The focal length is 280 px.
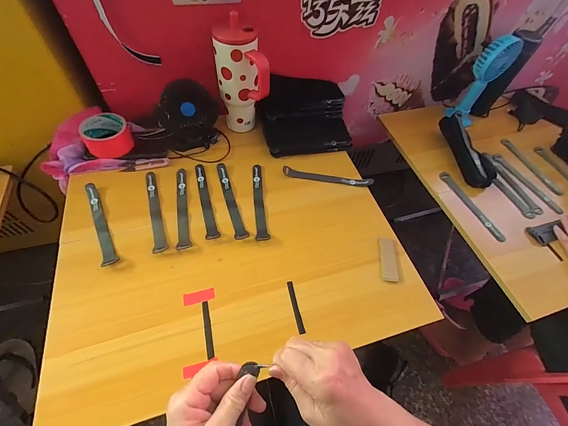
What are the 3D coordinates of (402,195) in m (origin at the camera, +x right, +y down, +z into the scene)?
(0.557, -0.084, 1.307)

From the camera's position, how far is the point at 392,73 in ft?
2.454

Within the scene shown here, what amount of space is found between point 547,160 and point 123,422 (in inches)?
42.62

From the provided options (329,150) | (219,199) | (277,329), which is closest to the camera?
(277,329)

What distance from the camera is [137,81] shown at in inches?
24.05

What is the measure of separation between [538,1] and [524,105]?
0.275 m

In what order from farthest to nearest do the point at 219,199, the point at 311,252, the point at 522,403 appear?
the point at 522,403 → the point at 219,199 → the point at 311,252

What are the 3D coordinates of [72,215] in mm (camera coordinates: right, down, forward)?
(-394, 5, 519)

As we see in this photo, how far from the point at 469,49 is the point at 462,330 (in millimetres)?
836

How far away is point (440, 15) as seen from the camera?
644mm

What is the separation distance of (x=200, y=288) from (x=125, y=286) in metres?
0.118

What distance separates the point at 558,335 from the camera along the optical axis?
0.660 m

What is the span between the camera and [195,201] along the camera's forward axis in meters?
0.555

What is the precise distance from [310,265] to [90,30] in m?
0.596

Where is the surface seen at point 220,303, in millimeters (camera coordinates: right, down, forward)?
(-102, 146, 448)

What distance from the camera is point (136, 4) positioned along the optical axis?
1.597 ft

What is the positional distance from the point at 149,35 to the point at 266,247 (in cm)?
46.2

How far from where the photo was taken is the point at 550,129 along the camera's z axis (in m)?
0.727

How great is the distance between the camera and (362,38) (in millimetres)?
648

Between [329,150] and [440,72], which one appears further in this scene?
[440,72]

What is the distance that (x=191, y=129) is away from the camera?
627mm

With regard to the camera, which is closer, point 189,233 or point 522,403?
point 189,233

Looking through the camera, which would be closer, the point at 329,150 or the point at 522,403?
the point at 329,150
